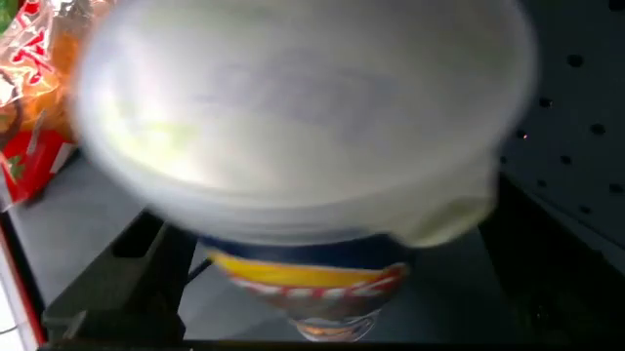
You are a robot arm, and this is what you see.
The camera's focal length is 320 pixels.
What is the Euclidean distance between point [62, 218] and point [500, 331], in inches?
The 3D distance between point [62, 218] and point [500, 331] comes to 14 in.
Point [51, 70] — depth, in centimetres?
From the lens, point [51, 70] is about 26 cm away.
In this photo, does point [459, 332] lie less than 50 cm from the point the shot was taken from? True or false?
True.
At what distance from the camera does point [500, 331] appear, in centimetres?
Relative to the camera, point [500, 331] sits at a depth of 20 cm.
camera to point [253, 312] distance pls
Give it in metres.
The depth of point [253, 312] is 0.22 m.
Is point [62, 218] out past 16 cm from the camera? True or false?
True.
